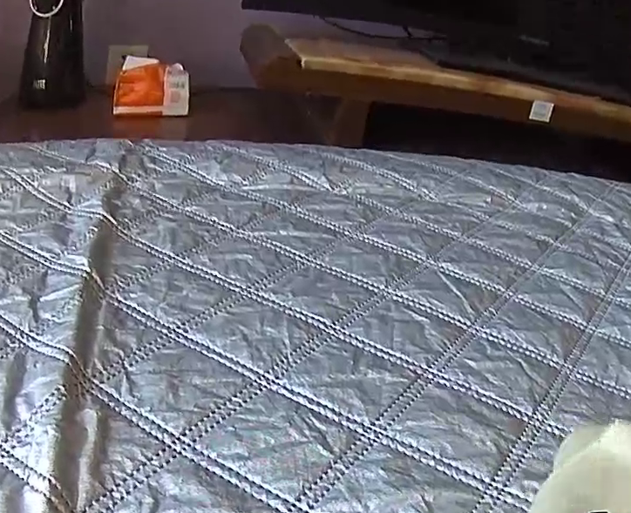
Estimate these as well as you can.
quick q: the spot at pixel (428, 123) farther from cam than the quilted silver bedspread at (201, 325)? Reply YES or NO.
YES
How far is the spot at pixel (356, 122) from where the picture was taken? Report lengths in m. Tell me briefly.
0.993 m.
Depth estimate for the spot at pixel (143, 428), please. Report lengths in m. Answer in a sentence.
It's about 0.230 m away.
